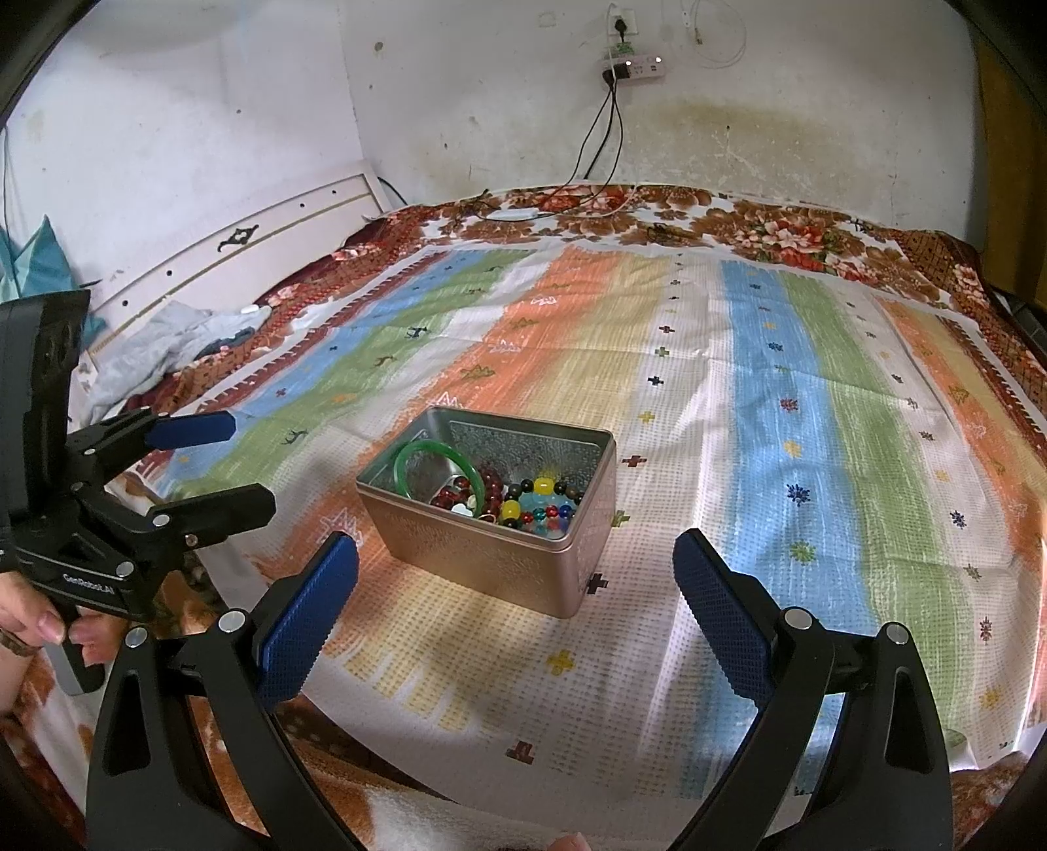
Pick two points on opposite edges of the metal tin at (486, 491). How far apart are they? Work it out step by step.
Physical size ≈ 11.5 cm
Edge pixels: (457, 583), (511, 417)
Size in the image = √((511 - 457)² + (583 - 417)²) = 175 px
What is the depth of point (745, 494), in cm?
26.8
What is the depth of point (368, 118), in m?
1.077
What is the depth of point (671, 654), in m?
0.183
